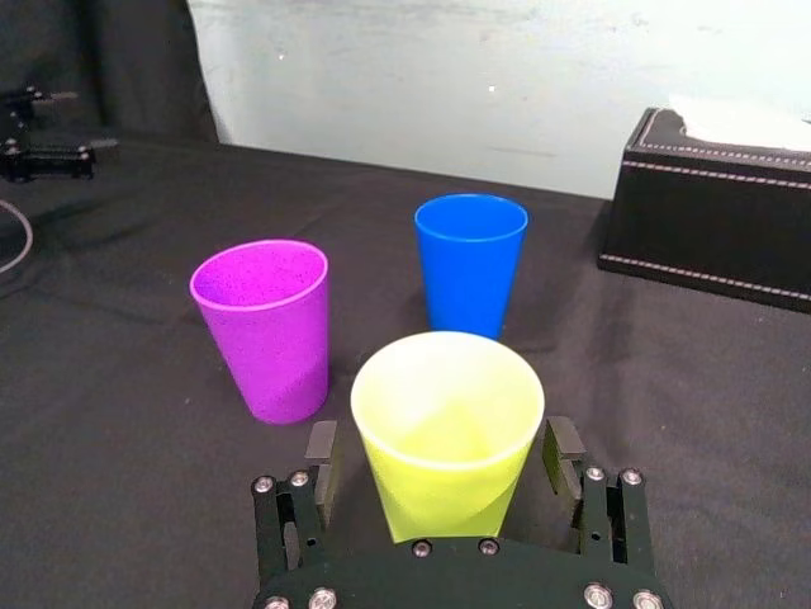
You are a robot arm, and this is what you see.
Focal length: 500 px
1. Where along the depth axis is the yellow-green cup at column 446, row 402, counting from the camera? Reply in plain English.
About 7.5 in.
2. is the purple cup at column 260, row 292 thinner than 1 in across
No
3. wondering how long the purple cup at column 260, row 292 is
Reply in plain English.
Maybe 3.6 in.
